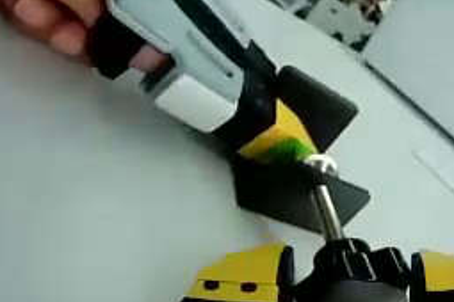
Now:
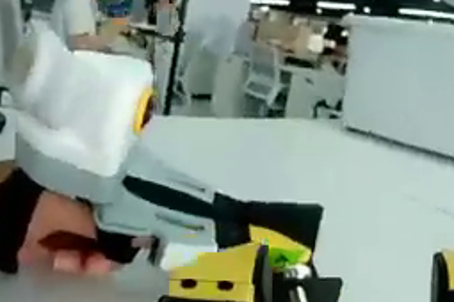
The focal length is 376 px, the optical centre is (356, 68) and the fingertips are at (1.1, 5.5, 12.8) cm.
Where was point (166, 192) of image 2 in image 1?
[203, 12]
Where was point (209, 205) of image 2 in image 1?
[243, 50]
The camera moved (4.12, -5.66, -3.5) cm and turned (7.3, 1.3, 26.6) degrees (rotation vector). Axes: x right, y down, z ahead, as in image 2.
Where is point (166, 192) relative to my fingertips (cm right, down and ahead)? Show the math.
Same point in image 1: (203, 12)
Lens distortion: too large to triangulate
Depth ≈ 20.3 cm
Right of the camera ≈ -11.8 cm
Down from the camera ≈ 7.7 cm
From the fingertips = (right, down, depth) − fingertips = (-11.8, 7.7, 20.3) − (1.1, 5.5, 12.8) = (-12.9, 2.2, 7.5) cm
Between the fingers? no
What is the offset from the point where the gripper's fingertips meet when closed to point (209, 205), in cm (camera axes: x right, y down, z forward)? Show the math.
Same point in image 1: (243, 50)
Lens distortion: too large to triangulate
Depth ≈ 21.4 cm
Right of the camera ≈ -9.3 cm
Down from the camera ≈ 8.7 cm
From the fingertips = (right, down, depth) − fingertips = (-9.3, 8.7, 21.4) − (1.1, 5.5, 12.8) = (-10.4, 3.2, 8.6) cm
Between the fingers? no
